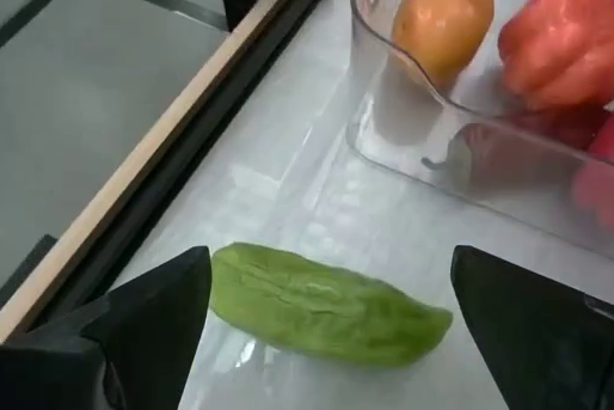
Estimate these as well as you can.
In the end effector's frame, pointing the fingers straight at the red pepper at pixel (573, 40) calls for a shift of 13.9 centimetres right and 6.6 centimetres up.
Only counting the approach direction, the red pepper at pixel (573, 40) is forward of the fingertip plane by 12.7 centimetres.
